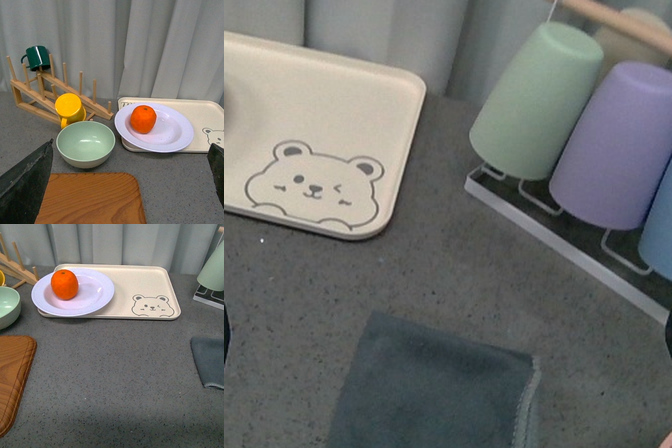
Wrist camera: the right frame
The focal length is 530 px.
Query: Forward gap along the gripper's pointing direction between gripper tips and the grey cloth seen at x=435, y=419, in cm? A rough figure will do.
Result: Around 14 centimetres
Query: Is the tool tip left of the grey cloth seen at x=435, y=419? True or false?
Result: True
